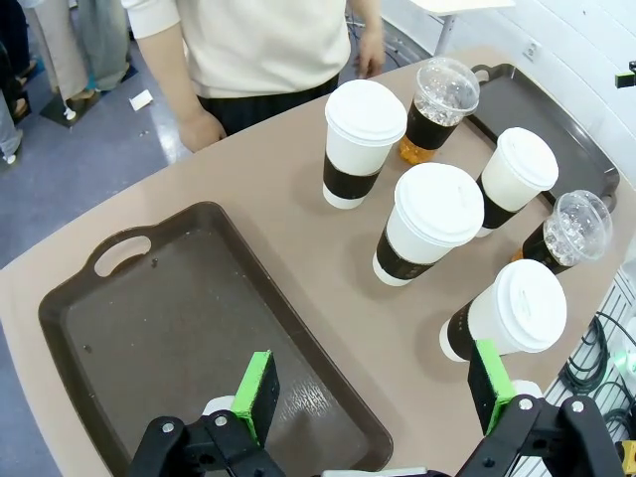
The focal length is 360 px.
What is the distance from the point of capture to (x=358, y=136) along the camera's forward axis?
35.2 cm

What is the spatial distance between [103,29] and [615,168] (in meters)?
2.115

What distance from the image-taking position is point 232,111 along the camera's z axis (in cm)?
67.8

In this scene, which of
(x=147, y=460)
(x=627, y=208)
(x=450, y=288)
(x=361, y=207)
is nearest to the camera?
(x=147, y=460)

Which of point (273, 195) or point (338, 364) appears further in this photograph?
point (273, 195)

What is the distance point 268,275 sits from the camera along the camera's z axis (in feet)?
1.352

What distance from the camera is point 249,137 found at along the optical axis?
21.24 inches

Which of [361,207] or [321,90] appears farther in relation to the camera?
[321,90]

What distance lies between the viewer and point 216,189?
0.491m

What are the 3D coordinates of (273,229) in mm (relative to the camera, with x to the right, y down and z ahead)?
(-58, -20, 474)

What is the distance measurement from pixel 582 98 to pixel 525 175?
1.572 m

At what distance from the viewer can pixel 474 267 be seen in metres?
0.484

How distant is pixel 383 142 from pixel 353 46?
7.299 ft

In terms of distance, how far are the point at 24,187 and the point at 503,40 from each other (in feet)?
8.694

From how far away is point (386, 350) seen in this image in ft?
1.382

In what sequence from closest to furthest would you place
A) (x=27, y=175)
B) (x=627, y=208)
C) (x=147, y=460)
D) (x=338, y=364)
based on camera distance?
(x=147, y=460) < (x=338, y=364) < (x=627, y=208) < (x=27, y=175)

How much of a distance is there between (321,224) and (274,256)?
79 mm

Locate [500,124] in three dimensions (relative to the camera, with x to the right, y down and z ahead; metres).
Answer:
(0.361, -0.236, 0.625)

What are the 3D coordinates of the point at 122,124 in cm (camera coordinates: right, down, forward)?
(-101.4, -61.9, 161.4)

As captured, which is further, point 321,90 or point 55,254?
point 321,90

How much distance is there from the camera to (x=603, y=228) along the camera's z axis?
1.127 ft

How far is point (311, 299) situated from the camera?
1.440ft

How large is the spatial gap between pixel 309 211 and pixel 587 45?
5.463 feet
